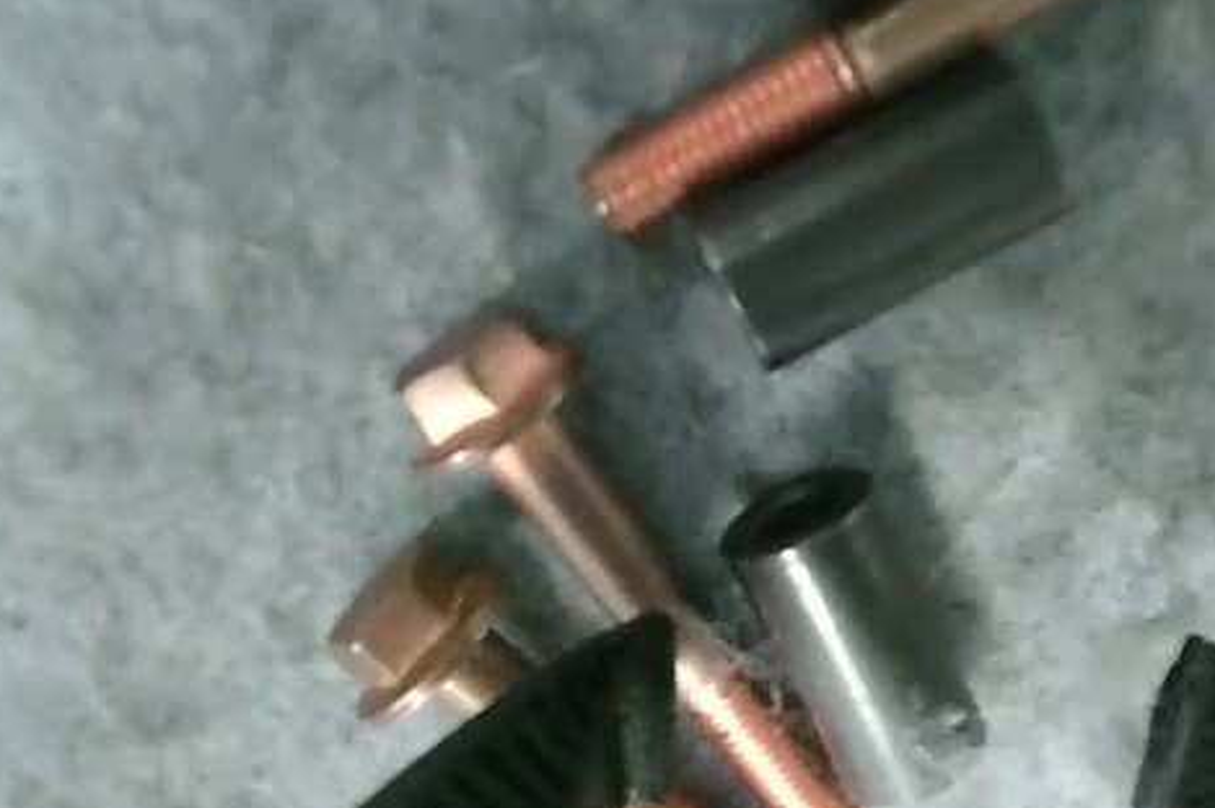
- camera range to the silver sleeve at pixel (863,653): 12 centimeters
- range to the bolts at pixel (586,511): 12 centimeters
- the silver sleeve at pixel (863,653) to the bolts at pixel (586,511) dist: 3 centimeters
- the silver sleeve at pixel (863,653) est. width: 2 centimeters
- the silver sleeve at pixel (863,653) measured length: 4 centimeters
